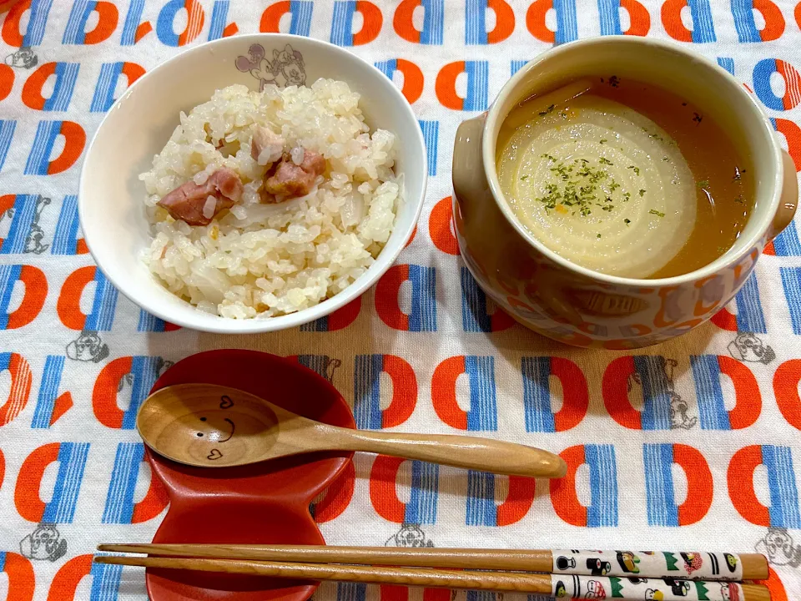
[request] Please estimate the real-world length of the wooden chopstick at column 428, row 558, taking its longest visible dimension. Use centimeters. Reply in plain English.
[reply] The longest visible dimension of the wooden chopstick at column 428, row 558 is 21.6 cm.
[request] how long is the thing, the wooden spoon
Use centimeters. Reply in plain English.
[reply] The longest measurement of the wooden spoon is around 14.7 cm.
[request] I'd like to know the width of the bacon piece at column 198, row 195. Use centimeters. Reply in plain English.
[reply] To fit around the bacon piece at column 198, row 195, the fingers should spread 1.5 cm.
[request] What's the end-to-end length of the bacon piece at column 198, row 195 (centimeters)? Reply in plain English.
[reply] The longest side of the bacon piece at column 198, row 195 is approximately 2.8 cm.
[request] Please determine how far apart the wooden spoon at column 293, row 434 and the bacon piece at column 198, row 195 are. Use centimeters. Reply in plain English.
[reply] Measured point to point, the wooden spoon at column 293, row 434 and the bacon piece at column 198, row 195 are 8.9 cm apart.
